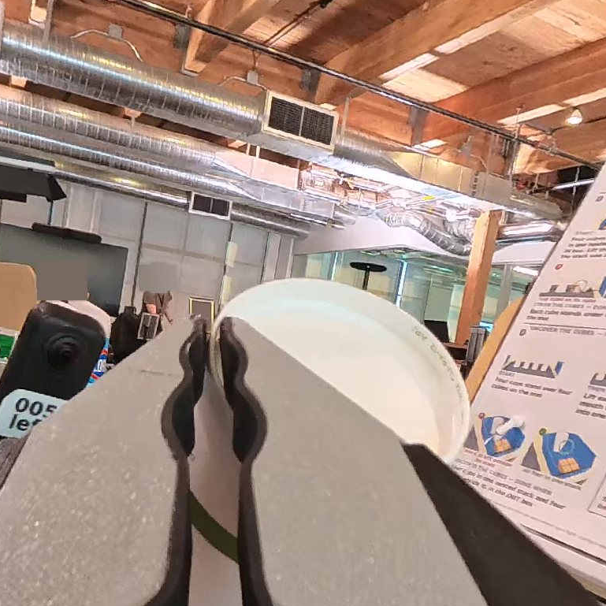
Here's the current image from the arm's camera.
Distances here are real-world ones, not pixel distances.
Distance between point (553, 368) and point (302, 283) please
46.0 cm
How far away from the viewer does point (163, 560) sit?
7.1 cm
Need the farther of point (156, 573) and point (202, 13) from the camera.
Point (202, 13)
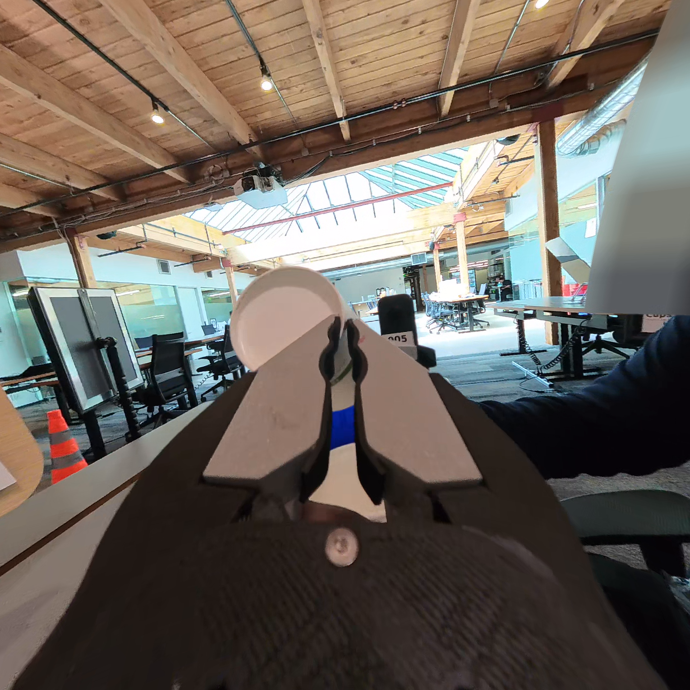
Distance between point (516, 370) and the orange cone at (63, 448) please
378.2 cm
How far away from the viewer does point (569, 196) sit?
446.2 cm
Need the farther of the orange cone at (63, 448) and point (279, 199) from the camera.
Point (279, 199)
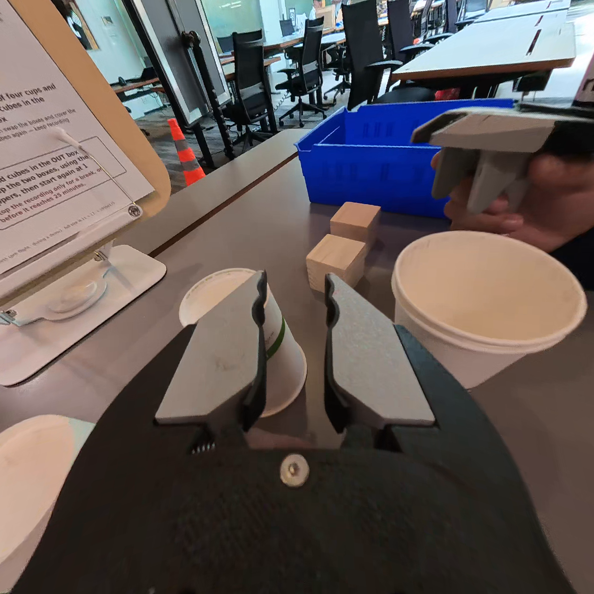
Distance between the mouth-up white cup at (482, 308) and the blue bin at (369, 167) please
28.0 cm
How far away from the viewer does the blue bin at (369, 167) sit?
36.0 cm
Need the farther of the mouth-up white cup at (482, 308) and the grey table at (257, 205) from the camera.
The grey table
